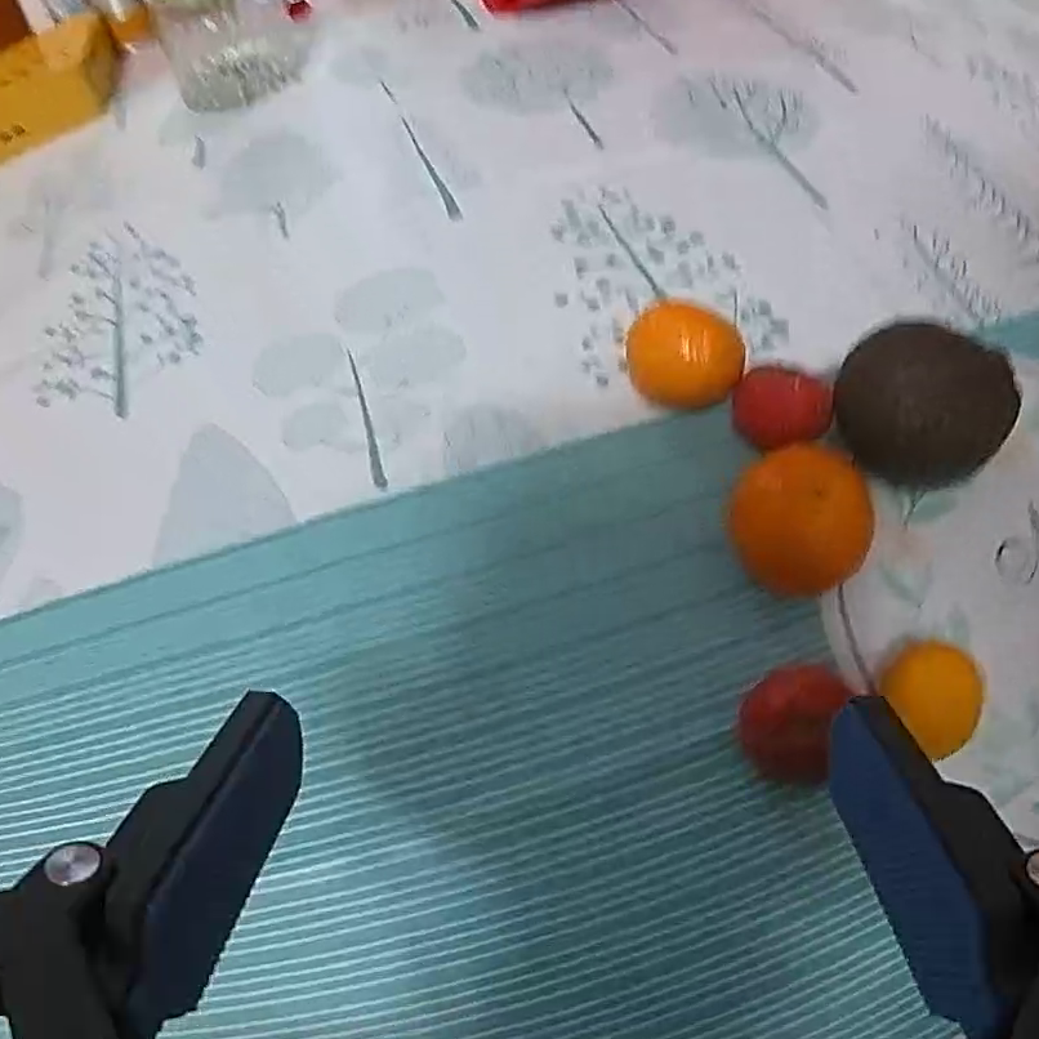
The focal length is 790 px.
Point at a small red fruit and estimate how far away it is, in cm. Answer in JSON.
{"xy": [777, 406], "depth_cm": 25.0}
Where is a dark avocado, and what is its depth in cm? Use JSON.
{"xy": [928, 400], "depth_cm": 22.5}
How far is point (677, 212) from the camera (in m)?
0.339
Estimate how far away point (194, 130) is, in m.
0.394
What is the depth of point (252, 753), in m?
0.095
